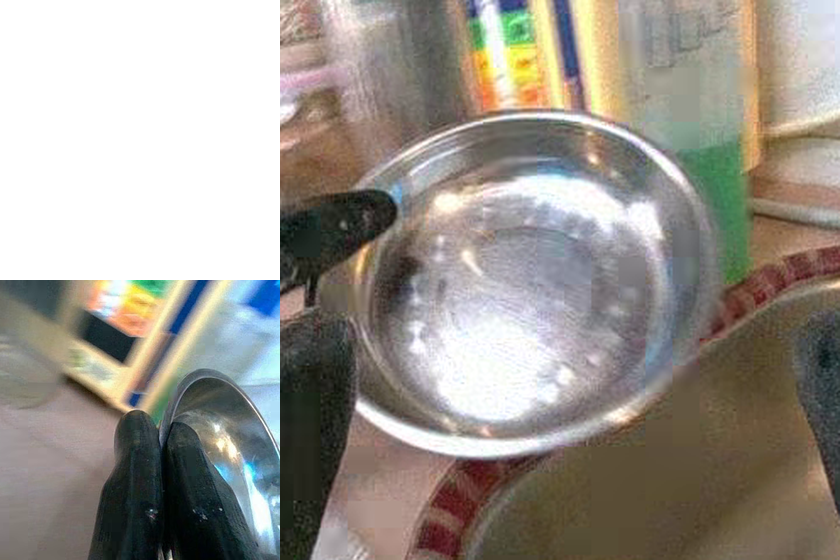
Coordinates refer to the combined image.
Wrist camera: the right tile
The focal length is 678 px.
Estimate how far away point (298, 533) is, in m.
0.076
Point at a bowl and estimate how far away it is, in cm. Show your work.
Pixel: (529, 294)
Opposite edges: (348, 299), (718, 266)
Size in pixels = √((718 - 348)² + (299 - 266)²) = 371 px
Actual size ≈ 14.7 cm
Depth = focal length × actual size / size in pixels = 678 × 14.7 / 371 = 26.9 cm
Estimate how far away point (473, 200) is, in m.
0.303
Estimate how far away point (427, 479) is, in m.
0.274
